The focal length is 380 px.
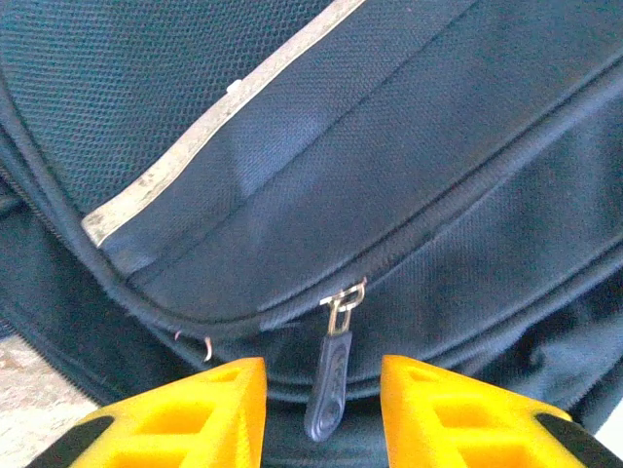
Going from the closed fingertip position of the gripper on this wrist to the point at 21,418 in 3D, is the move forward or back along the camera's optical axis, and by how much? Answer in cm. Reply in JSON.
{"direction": "forward", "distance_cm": 7.0}

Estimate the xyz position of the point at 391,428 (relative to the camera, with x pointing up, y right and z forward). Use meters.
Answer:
(-0.042, 0.016, 0.081)

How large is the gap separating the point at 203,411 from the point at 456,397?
0.05 meters

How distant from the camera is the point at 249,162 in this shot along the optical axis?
0.10 metres

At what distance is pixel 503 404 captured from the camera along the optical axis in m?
0.07

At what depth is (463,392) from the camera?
0.230 ft

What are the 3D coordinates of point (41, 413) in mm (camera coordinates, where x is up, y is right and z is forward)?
(-78, -120, 165)

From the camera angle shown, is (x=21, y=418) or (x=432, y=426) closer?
(x=432, y=426)

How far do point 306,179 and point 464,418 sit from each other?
0.07 m

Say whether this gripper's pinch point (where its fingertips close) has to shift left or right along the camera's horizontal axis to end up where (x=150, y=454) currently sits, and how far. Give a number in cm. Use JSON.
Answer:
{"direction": "left", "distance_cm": 2.7}

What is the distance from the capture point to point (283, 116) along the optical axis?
10.3cm

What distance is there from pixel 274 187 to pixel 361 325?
5.0 centimetres

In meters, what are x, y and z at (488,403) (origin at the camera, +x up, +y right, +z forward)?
(-0.030, 0.031, 0.068)

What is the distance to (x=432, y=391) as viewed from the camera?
71mm

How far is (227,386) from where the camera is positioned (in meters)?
0.07

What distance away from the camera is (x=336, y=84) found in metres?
0.10

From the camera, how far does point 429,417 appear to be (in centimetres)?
6.2

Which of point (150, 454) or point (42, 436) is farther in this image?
point (42, 436)

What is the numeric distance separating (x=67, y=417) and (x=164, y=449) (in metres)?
0.14

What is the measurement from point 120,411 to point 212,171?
64 millimetres

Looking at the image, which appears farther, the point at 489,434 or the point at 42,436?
the point at 42,436

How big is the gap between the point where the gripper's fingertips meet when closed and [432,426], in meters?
0.04

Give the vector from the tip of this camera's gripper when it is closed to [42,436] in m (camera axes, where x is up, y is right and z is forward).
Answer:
(-0.052, -0.119, 0.070)

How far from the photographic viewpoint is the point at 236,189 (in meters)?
0.11
